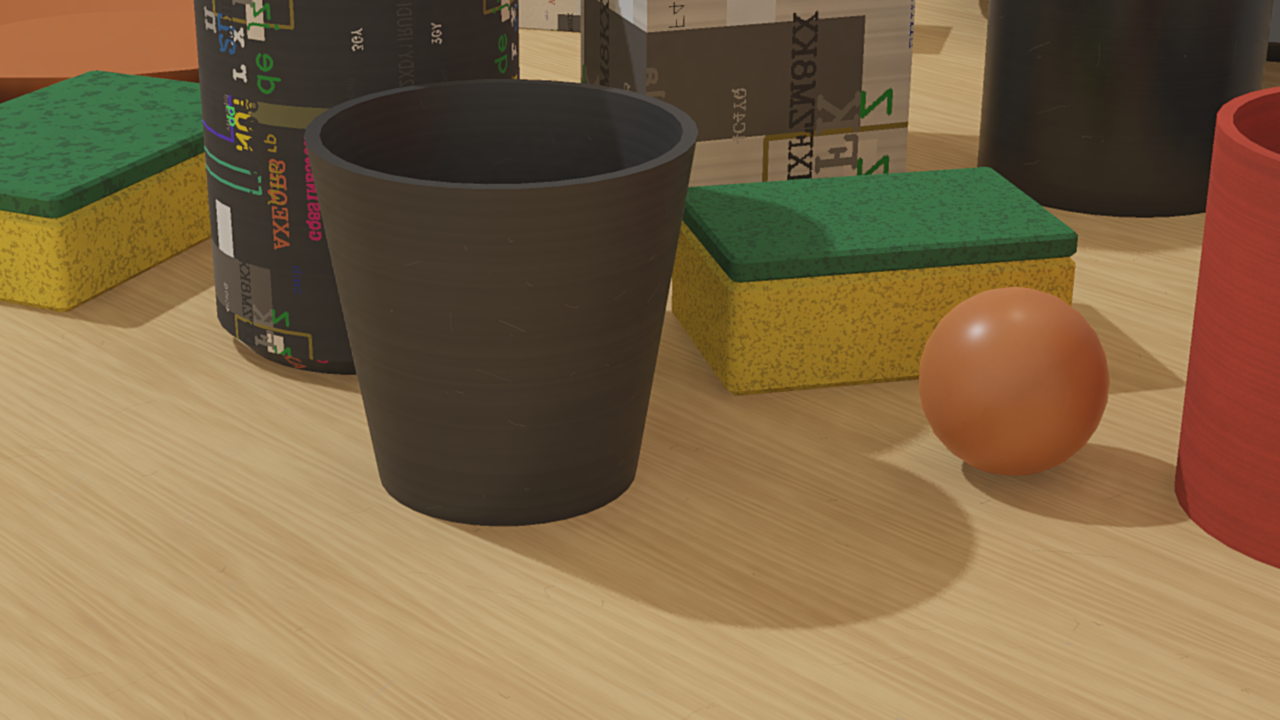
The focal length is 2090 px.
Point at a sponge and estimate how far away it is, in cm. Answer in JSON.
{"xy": [98, 185], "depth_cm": 53.1}
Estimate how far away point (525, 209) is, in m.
0.39
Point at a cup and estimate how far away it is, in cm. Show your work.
Location: (504, 285)
Opposite edges: (341, 303), (666, 303)
Size in pixels = 666 - 341 = 325 px
Actual size ~ 6.5 cm
Distance = focal length * actual size / size in pixels = 2090 * 6.5 / 325 = 41.8 cm
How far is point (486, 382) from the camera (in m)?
0.40
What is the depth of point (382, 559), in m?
0.41
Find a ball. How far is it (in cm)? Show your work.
Location: (1014, 381)
Opposite edges: (929, 423), (1098, 339)
Size in pixels = sqrt((1098 - 929)**2 + (423 - 339)**2) = 189 px
Actual size ~ 3.9 cm
Distance = focal length * actual size / size in pixels = 2090 * 3.9 / 189 = 43.1 cm
